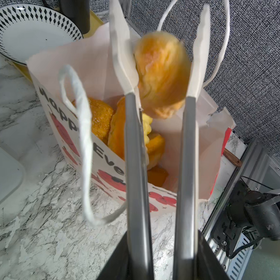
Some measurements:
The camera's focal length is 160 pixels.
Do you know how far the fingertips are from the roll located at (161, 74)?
About 9.8 centimetres from the roll located at (161, 74).
